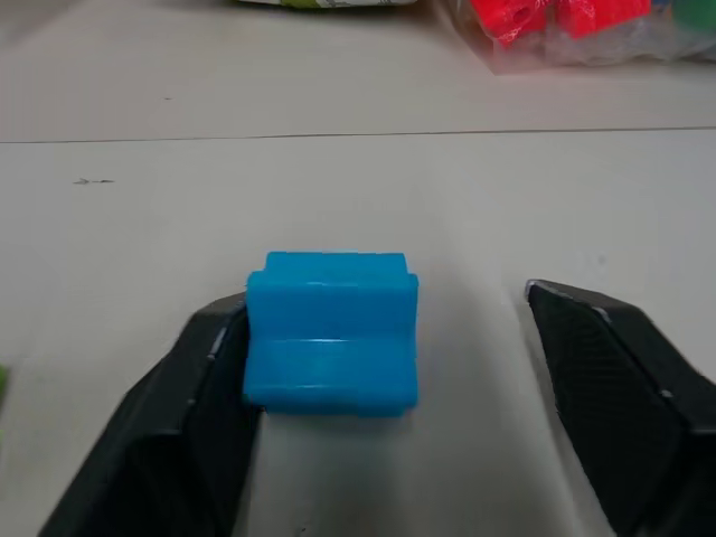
Can you measure point (x=555, y=316) to the blue block at (x=332, y=331)?
=> roughly 4.3 cm
Can you measure point (x=347, y=323) to point (x=543, y=316)?
=> roughly 4.2 cm
Can you measure point (x=276, y=274) to point (x=586, y=349)?
=> roughly 5.6 cm
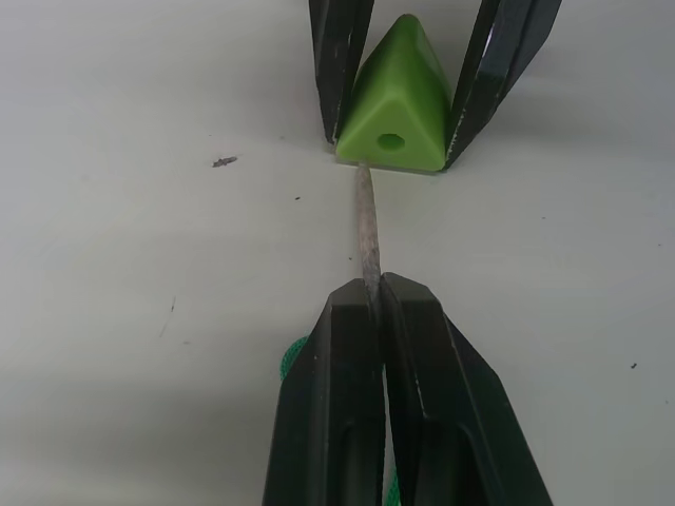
Can you measure point (x=174, y=336) to point (x=282, y=399)?
=> roughly 4.7 cm
Can you measure point (x=275, y=195) to point (x=334, y=235)?
=> roughly 2.1 cm
Can you measure point (x=283, y=322) to point (x=493, y=410)?
=> roughly 5.3 cm
